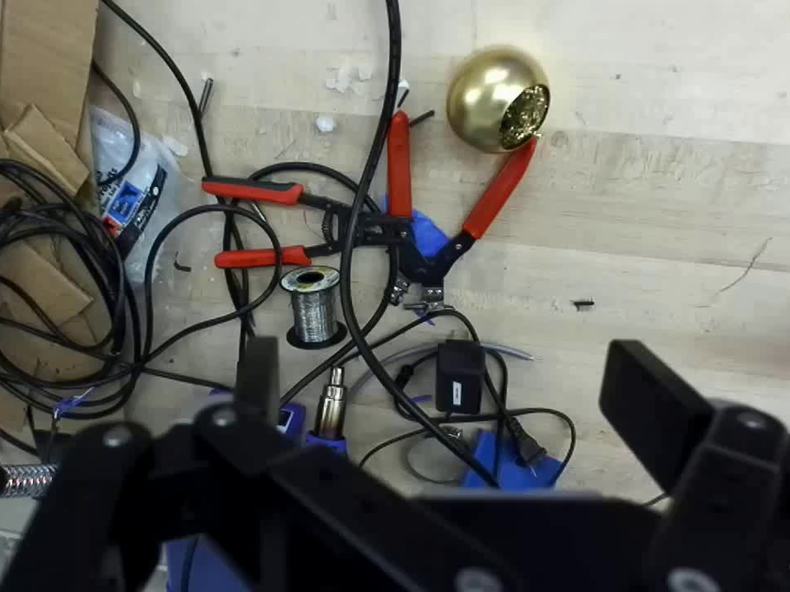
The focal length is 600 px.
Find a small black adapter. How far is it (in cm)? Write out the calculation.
Location: (460, 373)
Edge pixels: (435, 377), (485, 379)
Size in the image = √((485 − 435)² + (379 − 377)²) = 50 px
True size ≈ 4.0 cm
Distance = focal length × true size ÷ size in the image = 600 × 4.0 ÷ 50 = 48.0 cm
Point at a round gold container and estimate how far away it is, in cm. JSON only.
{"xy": [486, 90], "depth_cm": 37.9}
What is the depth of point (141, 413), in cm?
64.1
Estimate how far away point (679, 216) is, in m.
0.447
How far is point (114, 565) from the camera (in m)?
0.082
